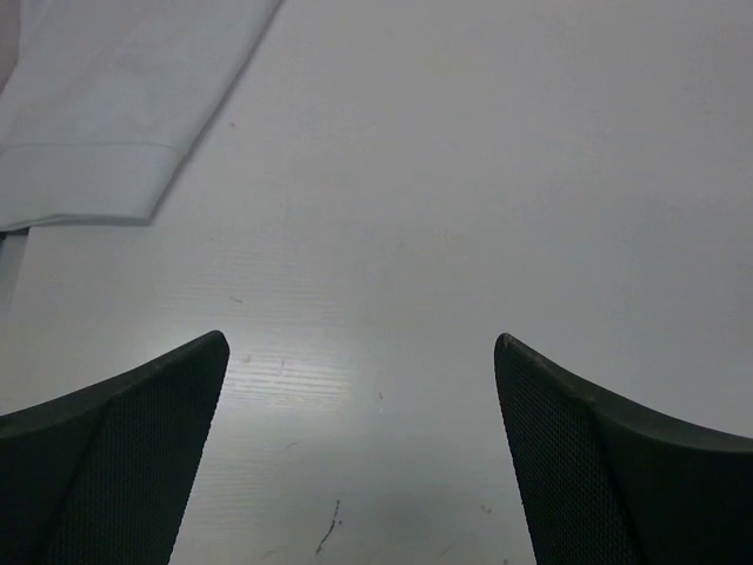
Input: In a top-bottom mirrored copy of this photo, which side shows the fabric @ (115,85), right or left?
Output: left
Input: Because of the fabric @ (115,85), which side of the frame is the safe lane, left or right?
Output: right
